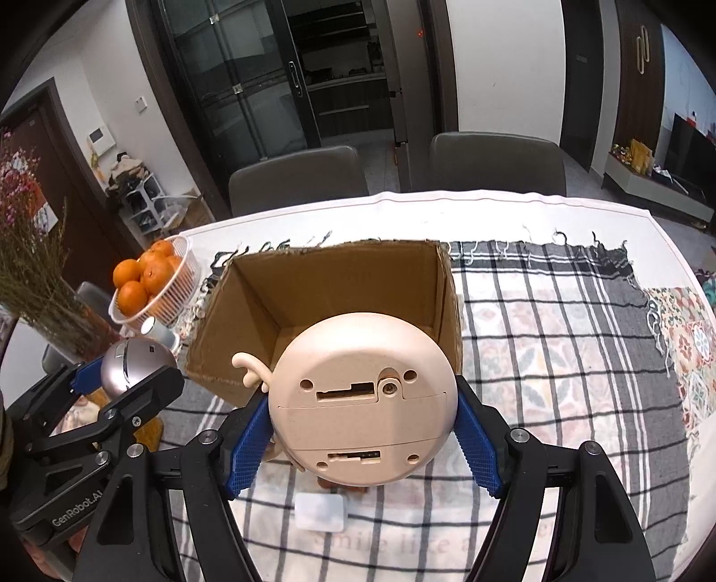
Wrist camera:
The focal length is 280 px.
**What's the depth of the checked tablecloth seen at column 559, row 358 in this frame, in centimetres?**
29.4

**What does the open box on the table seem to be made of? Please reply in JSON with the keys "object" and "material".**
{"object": "open box", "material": "cardboard"}

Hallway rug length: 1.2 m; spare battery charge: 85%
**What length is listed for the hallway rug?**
1.2 m

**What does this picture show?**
A robotic gripper is holding a round, pale pink object above a table with a checked cloth and an open box.

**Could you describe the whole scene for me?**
A black gripper with blue pads holds a round, pale pink object over a dining table, in front of an open cardboard box. The table has a white cover with a black and white checked cloth on it, and there's a basket of orange fruit and a vase of dried flowers to the left. Behind the table are two dark chairs, a glass sliding door and a room with cabinets beyond it.

